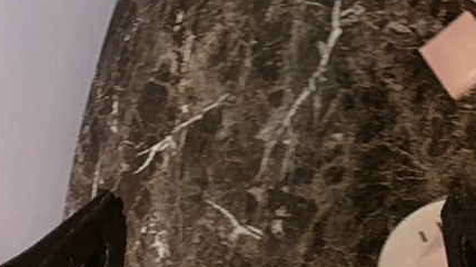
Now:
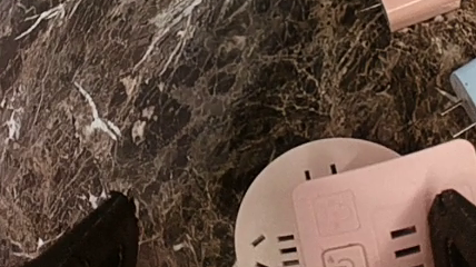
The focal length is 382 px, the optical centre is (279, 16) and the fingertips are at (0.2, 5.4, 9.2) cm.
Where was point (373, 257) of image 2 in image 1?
out of view
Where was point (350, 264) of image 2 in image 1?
out of view
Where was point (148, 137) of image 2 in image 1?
[287, 231]
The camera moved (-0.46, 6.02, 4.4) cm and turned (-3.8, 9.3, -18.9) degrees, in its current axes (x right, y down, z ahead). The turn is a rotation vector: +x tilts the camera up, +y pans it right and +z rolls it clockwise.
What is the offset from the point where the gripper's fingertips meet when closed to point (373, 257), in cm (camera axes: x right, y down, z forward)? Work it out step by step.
Match in image 1: out of view, so can't triangulate
Estimated depth: about 9.4 cm
Right of the camera: about 2.7 cm
Down from the camera: about 7.1 cm
From the fingertips = (right, down, depth) - fingertips = (2.7, 7.1, 9.4) - (0.2, 5.4, 9.2) = (2.5, 1.7, 0.2) cm
Would the fingertips close on that exact spot? maybe
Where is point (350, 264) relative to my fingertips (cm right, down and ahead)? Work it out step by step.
Match in image 1: out of view, so can't triangulate
Estimated depth: about 9.5 cm
Right of the camera: about 2.1 cm
Down from the camera: about 7.3 cm
From the fingertips = (right, down, depth) - fingertips = (2.1, 7.3, 9.5) - (0.2, 5.4, 9.2) = (1.9, 1.9, 0.3) cm
Would the fingertips close on that exact spot? no
